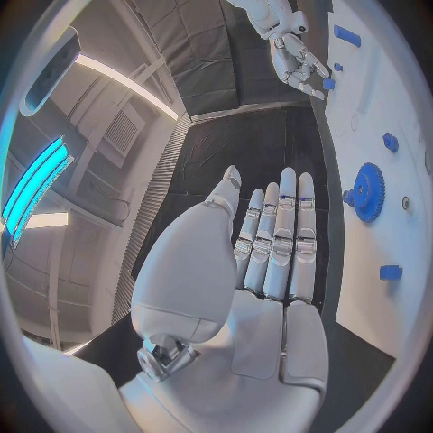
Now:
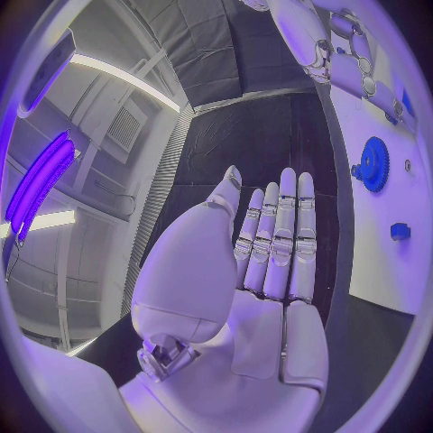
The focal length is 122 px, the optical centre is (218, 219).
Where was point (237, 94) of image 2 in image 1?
[234, 105]
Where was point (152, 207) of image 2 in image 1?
[145, 214]
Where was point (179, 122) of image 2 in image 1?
[175, 130]
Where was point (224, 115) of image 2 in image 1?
[220, 126]
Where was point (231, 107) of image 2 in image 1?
[227, 118]
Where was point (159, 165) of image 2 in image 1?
[154, 172]
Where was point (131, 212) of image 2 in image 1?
[124, 217]
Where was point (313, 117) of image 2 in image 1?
[308, 131]
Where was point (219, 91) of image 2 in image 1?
[216, 102]
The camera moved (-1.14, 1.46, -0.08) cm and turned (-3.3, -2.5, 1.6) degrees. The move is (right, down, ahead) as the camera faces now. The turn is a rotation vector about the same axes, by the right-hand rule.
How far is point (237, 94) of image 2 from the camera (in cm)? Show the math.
In image 1: (234, 105)
Lens distortion: too large to triangulate
Depth by eye ≈ 99.6 cm
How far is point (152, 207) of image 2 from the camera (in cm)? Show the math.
In image 1: (145, 214)
Lens distortion: too large to triangulate
Depth by eye ≈ 128.4 cm
